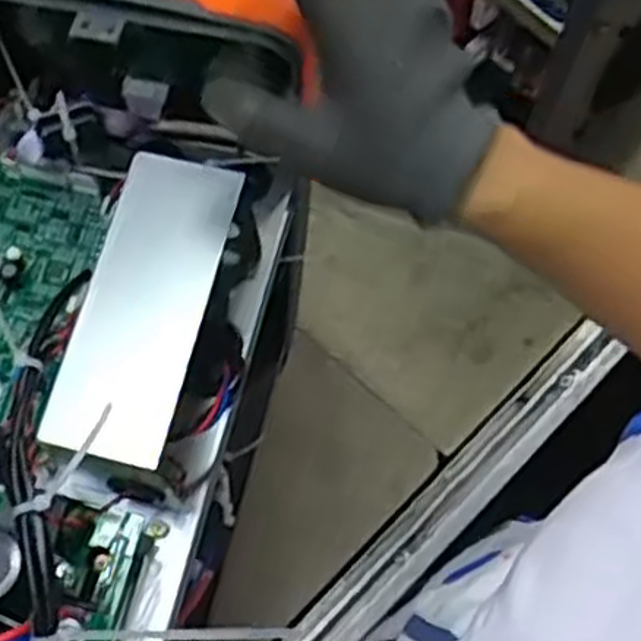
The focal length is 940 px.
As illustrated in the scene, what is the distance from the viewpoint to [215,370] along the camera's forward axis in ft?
1.737

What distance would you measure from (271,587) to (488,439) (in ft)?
0.667

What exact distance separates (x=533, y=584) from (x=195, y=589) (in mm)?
309

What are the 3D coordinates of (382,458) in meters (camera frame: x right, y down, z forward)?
(0.047, 0.109, 0.722)

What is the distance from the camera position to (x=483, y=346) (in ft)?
2.525

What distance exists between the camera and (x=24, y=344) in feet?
1.623

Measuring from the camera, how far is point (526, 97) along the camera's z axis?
73.8 cm

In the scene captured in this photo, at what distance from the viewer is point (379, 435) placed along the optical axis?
724 mm

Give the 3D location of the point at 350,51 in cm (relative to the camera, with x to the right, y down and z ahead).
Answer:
(1.1, -10.5, 39.2)

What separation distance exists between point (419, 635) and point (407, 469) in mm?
362

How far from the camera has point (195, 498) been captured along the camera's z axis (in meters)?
0.485

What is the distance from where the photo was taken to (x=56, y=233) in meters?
0.529

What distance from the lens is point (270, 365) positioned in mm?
701

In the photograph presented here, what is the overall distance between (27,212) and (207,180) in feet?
0.401

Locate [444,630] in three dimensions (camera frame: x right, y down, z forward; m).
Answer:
(0.047, 0.118, 0.349)

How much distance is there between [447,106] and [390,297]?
369 mm

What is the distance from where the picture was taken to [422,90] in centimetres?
40.4
